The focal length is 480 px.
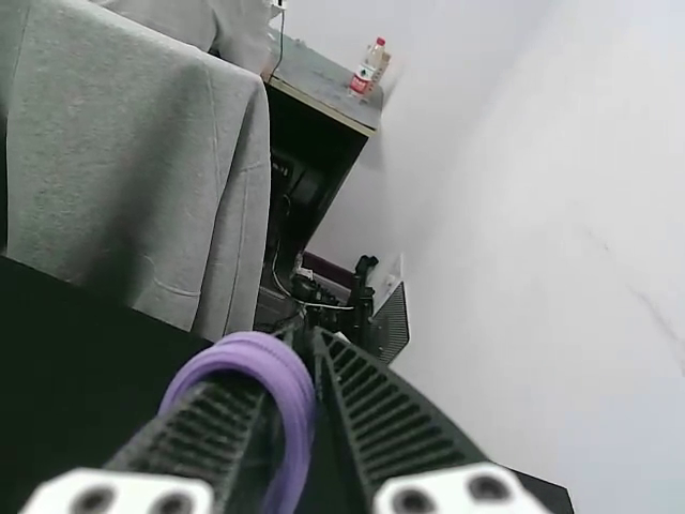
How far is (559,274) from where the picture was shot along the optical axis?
84.5 cm

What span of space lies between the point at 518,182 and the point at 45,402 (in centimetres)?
100.9

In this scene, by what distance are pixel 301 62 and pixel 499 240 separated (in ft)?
2.895

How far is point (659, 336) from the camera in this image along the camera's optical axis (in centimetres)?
61.4

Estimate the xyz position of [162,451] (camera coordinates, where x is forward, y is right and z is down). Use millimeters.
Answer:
(85, -31, 35)

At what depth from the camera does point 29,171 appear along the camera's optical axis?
624 millimetres

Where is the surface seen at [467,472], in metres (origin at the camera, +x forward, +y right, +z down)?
(0.079, 0.021, 0.036)

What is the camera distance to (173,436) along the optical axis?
0.089m

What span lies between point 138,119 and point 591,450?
72.6 cm

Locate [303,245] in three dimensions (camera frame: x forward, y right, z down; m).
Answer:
(1.960, -0.132, -0.027)

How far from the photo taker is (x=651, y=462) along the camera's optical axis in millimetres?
558

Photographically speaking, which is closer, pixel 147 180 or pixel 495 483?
pixel 495 483

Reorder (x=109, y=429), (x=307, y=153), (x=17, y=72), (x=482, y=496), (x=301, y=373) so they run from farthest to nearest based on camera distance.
(x=307, y=153) > (x=17, y=72) > (x=109, y=429) > (x=301, y=373) > (x=482, y=496)

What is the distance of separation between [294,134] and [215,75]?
116.1 cm

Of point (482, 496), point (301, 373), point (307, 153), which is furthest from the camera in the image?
point (307, 153)

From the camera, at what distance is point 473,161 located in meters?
1.396

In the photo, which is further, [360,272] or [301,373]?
[360,272]

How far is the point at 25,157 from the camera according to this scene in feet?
2.024

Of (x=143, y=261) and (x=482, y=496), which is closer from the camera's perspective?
(x=482, y=496)

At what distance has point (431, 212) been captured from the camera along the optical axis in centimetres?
154.8

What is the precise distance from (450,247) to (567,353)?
23.13 inches

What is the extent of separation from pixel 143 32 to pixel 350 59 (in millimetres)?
1255

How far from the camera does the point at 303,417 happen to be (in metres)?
0.103
